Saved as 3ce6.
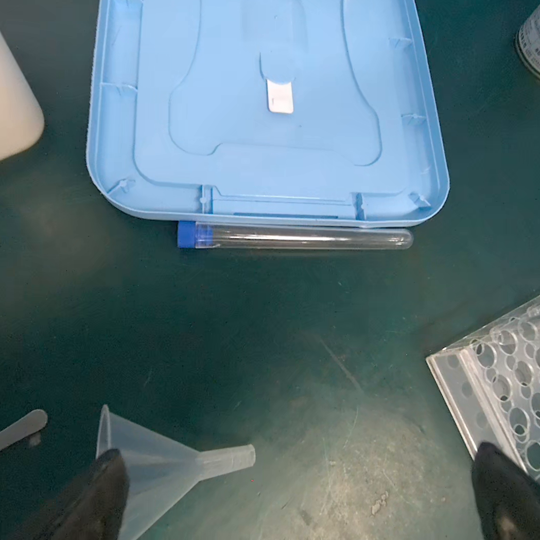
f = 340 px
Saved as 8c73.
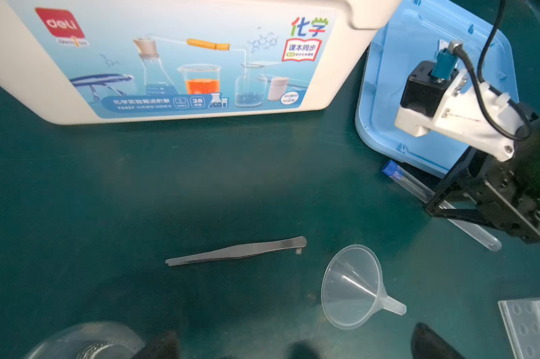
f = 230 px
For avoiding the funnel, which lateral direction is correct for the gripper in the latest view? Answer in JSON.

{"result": "left"}

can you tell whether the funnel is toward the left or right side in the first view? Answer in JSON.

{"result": "left"}

